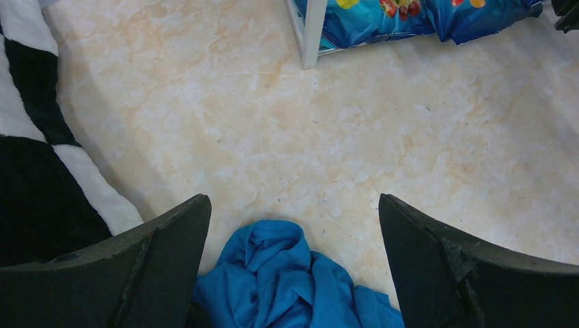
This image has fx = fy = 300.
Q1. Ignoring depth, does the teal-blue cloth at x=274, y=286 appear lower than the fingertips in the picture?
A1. Yes.

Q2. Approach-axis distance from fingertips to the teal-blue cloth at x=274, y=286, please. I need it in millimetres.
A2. The approach-axis offset between the TCP and the teal-blue cloth at x=274, y=286 is 19 mm.

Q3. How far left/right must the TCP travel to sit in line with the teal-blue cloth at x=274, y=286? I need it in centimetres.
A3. To be in line with the teal-blue cloth at x=274, y=286, the fingertips should slide 2.1 cm left.

